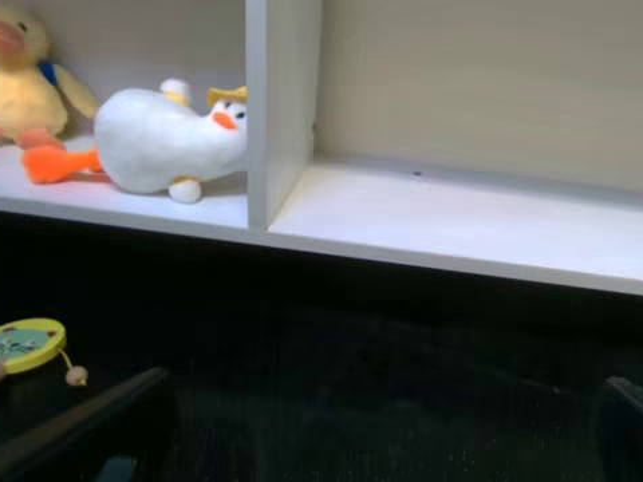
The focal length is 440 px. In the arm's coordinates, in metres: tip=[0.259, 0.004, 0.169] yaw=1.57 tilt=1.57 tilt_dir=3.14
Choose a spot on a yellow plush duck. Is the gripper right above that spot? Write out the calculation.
Yellow plush duck: at (18, 106)
Where the gripper would land: below the picture
Offset right in the picture ~ -0.314 m
Offset up in the picture ~ 0.304 m
Picture right, in the arm's axes = (cos(yaw), sin(yaw)) = (cos(1.57), sin(1.57)) = (0.001, 1.000)
Picture up, in the arm's axes = (-sin(yaw), cos(yaw)) = (-1.000, 0.001)
Move = offset right * picture right + offset up * picture up = -0.314 * (0.001, 1.000) + 0.304 * (-1.000, 0.001) = (-0.304, -0.314) m
Target = tip + move = (0.259, 0.004) + (-0.304, -0.314) = (-0.045, -0.310) m
Length of the move = sqrt((-0.304)**2 + (-0.314)**2) = 0.437 m
Lined up (within 0.02 m)? 0.437 >= 0.02, so no
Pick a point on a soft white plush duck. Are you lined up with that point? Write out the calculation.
Soft white plush duck: at (166, 147)
Where the gripper would land: below the picture
Offset right in the picture ~ -0.156 m
Offset up in the picture ~ 0.230 m
Picture right, in the arm's axes = (cos(yaw), sin(yaw)) = (cos(1.57), sin(1.57)) = (0.001, 1.000)
Picture up, in the arm's axes = (-sin(yaw), cos(yaw)) = (-1.000, 0.001)
Move = offset right * picture right + offset up * picture up = -0.156 * (0.001, 1.000) + 0.230 * (-1.000, 0.001) = (-0.230, -0.156) m
Target = tip + move = (0.259, 0.004) + (-0.230, -0.156) = (0.029, -0.152) m
Length of the move = sqrt((-0.230)**2 + (-0.156)**2) = 0.278 m
Lined up (within 0.02 m)? 0.278 >= 0.02, so no
